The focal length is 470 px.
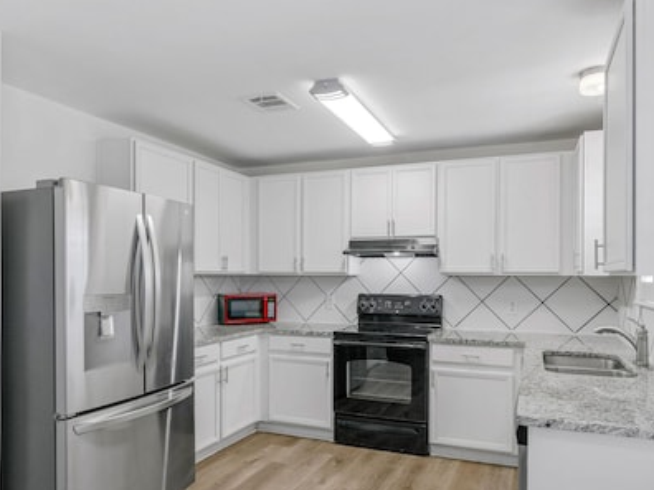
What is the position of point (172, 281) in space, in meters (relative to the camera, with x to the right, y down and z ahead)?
(-0.84, 0.21, 2.63)

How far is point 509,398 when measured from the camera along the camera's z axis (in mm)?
3133

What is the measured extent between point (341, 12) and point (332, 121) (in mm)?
1343

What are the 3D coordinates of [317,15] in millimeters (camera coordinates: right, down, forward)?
(-30, -907, 1945)

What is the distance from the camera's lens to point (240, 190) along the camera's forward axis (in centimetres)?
417

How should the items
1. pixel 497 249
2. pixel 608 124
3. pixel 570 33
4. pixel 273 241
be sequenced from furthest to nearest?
pixel 273 241 > pixel 497 249 > pixel 570 33 > pixel 608 124

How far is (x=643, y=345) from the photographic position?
2.38m

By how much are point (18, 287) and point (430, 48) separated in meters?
2.16

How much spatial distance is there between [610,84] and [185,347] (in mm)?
2393

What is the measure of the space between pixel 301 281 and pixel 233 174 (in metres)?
1.13

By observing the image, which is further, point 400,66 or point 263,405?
point 263,405

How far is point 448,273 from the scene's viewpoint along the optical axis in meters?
3.62

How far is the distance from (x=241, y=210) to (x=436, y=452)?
251 cm

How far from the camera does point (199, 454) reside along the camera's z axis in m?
3.26

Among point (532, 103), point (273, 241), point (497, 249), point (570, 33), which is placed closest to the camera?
point (570, 33)

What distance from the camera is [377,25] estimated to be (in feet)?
6.59

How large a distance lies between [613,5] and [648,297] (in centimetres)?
146

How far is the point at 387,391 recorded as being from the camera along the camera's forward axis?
3.47 metres

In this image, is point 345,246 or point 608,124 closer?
point 608,124

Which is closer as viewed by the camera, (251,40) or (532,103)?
(251,40)

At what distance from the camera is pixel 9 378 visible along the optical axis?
7.25 feet

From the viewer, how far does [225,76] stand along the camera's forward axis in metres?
2.55

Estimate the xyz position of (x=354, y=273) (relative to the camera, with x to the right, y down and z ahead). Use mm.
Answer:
(245, 250, 4079)
